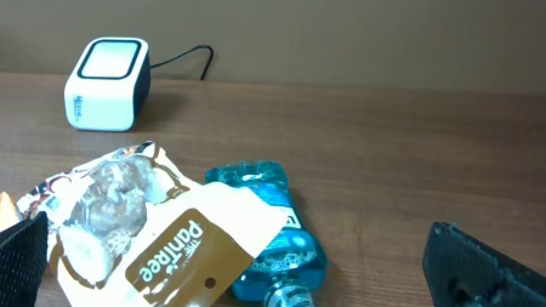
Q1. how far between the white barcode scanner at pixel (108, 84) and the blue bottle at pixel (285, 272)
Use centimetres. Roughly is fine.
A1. 32

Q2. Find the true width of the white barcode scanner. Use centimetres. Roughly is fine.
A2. 11

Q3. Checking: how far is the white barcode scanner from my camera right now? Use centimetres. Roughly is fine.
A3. 48

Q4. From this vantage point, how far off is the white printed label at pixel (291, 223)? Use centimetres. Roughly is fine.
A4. 30

